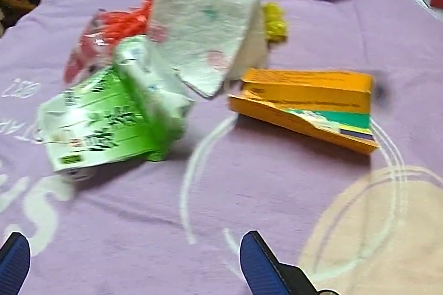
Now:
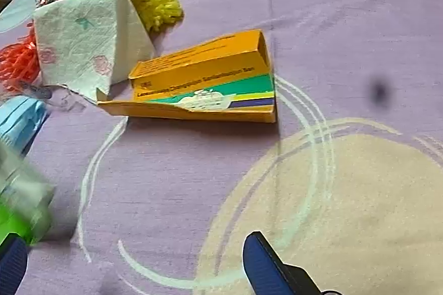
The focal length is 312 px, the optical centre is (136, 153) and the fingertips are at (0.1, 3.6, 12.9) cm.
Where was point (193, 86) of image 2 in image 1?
[304, 105]
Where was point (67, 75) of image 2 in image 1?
[172, 58]
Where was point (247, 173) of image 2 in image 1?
[344, 191]
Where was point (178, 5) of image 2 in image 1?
[285, 26]
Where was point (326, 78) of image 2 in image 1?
[407, 130]
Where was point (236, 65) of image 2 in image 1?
[346, 99]
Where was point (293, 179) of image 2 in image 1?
[378, 204]
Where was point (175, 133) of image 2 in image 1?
[282, 142]
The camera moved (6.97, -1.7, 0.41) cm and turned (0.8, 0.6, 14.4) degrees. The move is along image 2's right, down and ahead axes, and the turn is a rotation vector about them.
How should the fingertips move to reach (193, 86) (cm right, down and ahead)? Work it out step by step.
Match in image 1: (304, 105)
Lens distortion: too large to triangulate
Depth ≈ 19.7 cm
Right of the camera ≈ 3.7 cm
Down from the camera ≈ -4.4 cm
Offset = (right, down, depth) − fingertips = (3.7, -4.4, 19.7) − (0.1, 3.6, 12.9) = (3.6, -8.0, 6.8) cm
Between the fingers? no
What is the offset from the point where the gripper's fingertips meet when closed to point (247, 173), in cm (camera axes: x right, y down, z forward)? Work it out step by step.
Match in image 1: (344, 191)
Lens distortion: too large to triangulate
Depth ≈ 15.6 cm
Right of the camera ≈ 5.8 cm
Down from the camera ≈ 1.1 cm
Offset = (right, down, depth) − fingertips = (5.8, 1.1, 15.6) − (0.1, 3.6, 12.9) = (5.7, -2.5, 2.7) cm
Between the fingers? no
